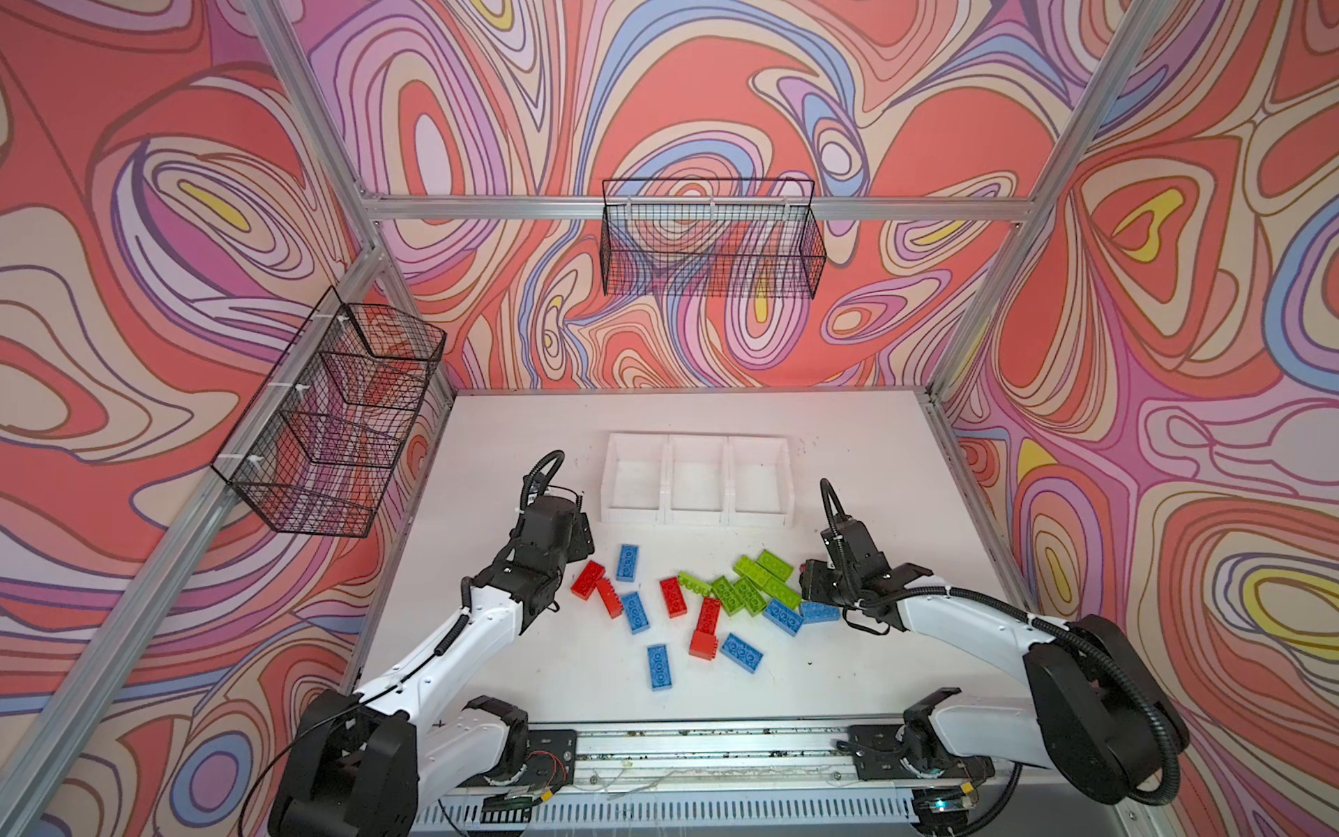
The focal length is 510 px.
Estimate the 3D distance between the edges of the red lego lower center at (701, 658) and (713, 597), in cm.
10.1
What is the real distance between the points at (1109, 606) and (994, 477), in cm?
33.7
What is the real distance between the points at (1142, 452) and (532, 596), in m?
0.859
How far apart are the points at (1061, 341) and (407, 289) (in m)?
1.232
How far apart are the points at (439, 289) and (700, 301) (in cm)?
54.9
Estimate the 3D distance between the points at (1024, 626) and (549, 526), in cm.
52.5
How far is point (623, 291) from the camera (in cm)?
109.0
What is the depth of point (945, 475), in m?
1.094
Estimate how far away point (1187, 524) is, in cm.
66.2
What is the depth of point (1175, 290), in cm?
68.0
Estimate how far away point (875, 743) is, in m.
0.751
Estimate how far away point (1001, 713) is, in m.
0.550
